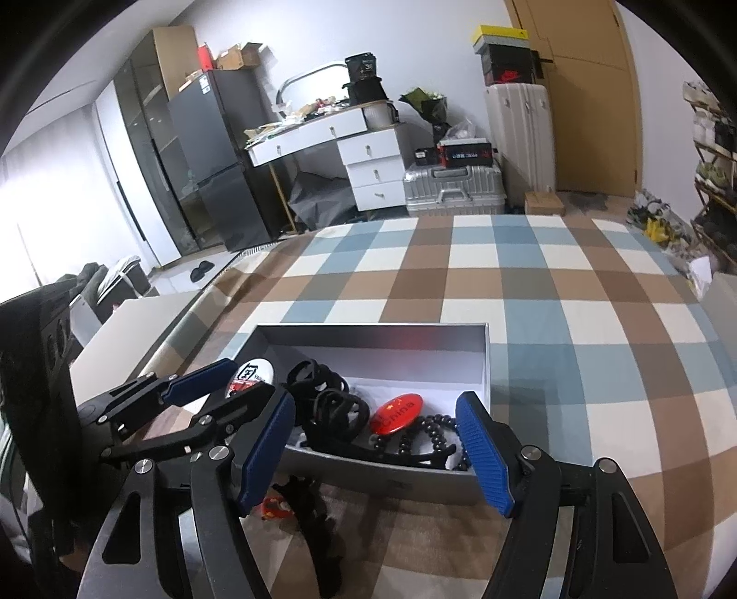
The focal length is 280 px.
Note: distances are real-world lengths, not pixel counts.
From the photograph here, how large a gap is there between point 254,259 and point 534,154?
1.40 meters

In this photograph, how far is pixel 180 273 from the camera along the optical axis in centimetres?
218.0

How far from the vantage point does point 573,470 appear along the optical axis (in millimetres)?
61

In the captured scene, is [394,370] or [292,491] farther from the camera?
[394,370]

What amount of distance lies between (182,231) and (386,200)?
2.03m

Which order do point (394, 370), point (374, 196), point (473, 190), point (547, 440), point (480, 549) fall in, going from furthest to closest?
1. point (374, 196)
2. point (473, 190)
3. point (394, 370)
4. point (547, 440)
5. point (480, 549)

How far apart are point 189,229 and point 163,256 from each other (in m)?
0.68

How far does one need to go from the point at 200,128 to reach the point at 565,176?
2.55m

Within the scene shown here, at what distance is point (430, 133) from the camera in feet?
5.11

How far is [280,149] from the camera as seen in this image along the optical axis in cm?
144.3

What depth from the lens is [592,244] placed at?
31.6 cm

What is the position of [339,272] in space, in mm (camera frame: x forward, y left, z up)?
(399, 53, 68)

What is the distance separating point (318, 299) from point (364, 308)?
7.2 centimetres

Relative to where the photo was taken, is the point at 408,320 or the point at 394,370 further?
the point at 408,320

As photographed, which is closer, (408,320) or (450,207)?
(408,320)

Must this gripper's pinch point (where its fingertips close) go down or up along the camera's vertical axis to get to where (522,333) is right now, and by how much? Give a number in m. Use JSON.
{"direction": "up", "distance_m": 0.024}

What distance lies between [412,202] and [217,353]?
47.78 inches

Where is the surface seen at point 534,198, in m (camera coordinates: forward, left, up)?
(1.136, -0.762, 0.591)

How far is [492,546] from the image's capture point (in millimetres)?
117

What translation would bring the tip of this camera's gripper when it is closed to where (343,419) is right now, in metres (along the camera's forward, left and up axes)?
(0.041, 0.022, -0.026)

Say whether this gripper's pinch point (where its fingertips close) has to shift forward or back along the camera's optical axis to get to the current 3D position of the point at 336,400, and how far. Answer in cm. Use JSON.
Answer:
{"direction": "forward", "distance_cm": 4.8}

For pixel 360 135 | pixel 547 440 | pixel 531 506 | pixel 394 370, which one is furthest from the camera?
pixel 360 135

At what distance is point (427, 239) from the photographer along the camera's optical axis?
1.355 ft

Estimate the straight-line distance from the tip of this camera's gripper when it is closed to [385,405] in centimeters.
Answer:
7.1

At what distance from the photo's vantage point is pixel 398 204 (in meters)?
1.57

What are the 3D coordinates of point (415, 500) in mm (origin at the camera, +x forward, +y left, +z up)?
(151, -24, -113)

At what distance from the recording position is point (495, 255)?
1.120ft
